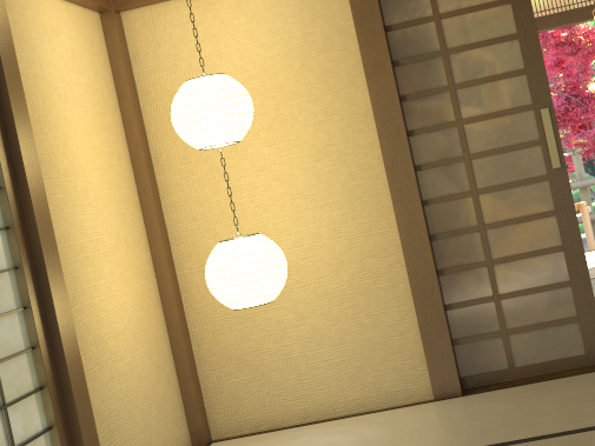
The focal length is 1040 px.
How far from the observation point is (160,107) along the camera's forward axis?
5346 millimetres

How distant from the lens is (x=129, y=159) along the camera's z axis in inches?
207

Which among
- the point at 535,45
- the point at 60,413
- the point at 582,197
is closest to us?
the point at 60,413

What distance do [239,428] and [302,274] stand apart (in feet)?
2.80

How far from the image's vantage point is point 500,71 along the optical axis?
5.14 meters

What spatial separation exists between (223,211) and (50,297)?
1.46 meters

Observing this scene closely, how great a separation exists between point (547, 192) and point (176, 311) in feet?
6.38

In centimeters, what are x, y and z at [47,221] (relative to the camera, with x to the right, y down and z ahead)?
(-96, -1, 410)

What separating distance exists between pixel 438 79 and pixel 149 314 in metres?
1.84

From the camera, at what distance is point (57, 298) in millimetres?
4042

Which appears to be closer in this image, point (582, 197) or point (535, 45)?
point (535, 45)

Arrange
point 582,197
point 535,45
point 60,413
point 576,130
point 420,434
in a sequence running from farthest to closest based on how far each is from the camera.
1. point 576,130
2. point 582,197
3. point 535,45
4. point 420,434
5. point 60,413

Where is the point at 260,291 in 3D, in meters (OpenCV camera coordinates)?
(-0.15, 0.29, 4.48)

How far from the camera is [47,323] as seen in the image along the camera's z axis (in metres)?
4.01

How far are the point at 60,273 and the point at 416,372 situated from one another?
1923mm

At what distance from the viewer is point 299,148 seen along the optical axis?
5225mm

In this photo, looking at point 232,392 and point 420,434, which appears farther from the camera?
point 232,392

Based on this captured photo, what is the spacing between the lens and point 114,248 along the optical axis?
4.85 metres

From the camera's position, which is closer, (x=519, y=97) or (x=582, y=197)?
(x=519, y=97)

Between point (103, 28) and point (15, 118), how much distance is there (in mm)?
1393

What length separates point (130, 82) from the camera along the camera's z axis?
5283 millimetres

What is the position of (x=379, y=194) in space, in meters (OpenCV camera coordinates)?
(0.41, -0.14, 5.16)

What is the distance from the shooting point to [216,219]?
5.32 meters
